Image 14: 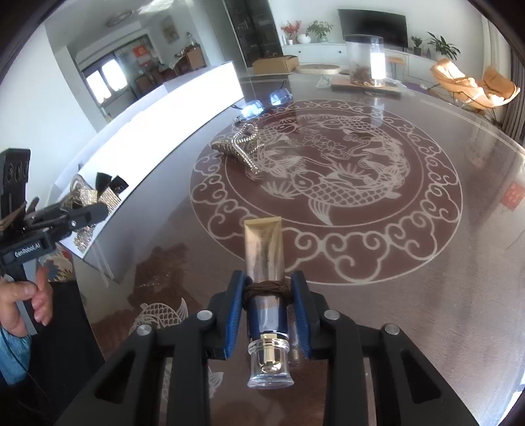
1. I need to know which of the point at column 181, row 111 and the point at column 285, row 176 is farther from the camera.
The point at column 181, row 111.
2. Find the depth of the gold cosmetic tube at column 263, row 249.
Approx. 12.4 centimetres.
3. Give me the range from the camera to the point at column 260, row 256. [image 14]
Approx. 12.1 centimetres.
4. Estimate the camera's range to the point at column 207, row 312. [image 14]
Approx. 7.8 centimetres.
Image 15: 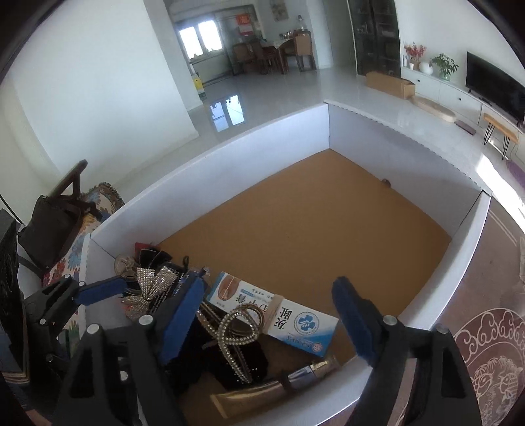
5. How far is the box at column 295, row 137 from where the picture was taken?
Approx. 32.1 centimetres.
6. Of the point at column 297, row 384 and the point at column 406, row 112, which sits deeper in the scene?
The point at column 406, row 112.
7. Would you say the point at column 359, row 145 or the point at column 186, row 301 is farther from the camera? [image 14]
The point at column 359, row 145.
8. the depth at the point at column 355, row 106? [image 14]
Approx. 28.6 centimetres.
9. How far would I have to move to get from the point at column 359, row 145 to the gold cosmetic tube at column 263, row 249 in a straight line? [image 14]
Approx. 19.2 centimetres.
